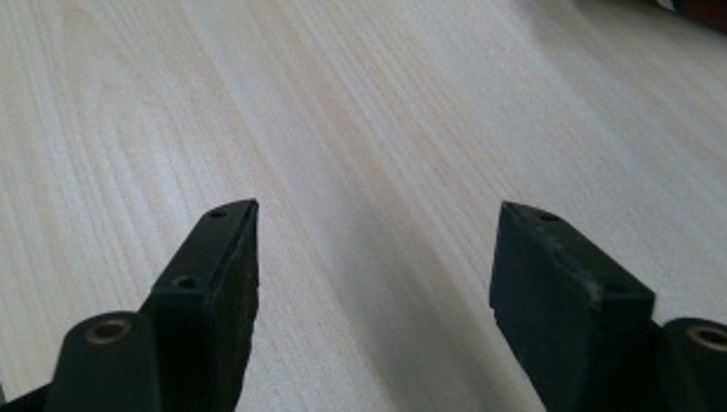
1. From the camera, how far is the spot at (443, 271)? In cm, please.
13.8 cm
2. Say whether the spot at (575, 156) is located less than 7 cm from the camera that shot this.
no
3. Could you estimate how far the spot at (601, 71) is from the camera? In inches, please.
5.7 in
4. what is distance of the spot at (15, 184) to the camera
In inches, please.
6.4 in
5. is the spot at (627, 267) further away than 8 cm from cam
yes
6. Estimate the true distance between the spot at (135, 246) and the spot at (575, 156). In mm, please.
129 mm
